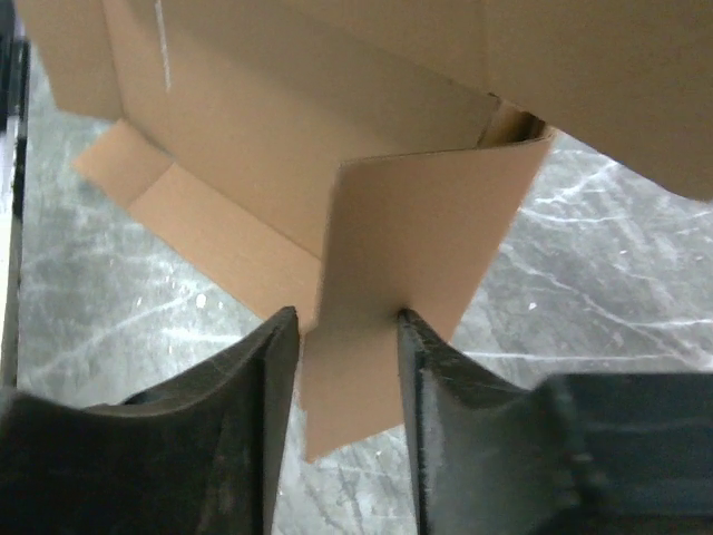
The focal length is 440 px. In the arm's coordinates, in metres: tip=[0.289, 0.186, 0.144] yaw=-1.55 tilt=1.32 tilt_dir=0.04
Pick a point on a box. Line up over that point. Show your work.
Box: at (328, 155)
Where the gripper would land: (355, 313)
Offset right in the image ≈ -0.022 m
Offset up in the image ≈ 0.108 m
Image right, in the arm's axes = (cos(yaw), sin(yaw)) = (cos(-1.55), sin(-1.55)) = (0.021, -1.000)
Image up, in the arm's axes = (-sin(yaw), cos(yaw)) = (1.000, 0.021)
Move = offset right × image right + offset up × image up = -0.022 × (0.021, -1.000) + 0.108 × (1.000, 0.021) = (0.108, 0.024) m
Goal = tip + move = (0.289, 0.186) + (0.108, 0.024) = (0.397, 0.210) m
Distance to move = √(0.108² + 0.024²) = 0.111 m
Lined up before moving (within 0.02 m)? 0.111 ≥ 0.02, so no
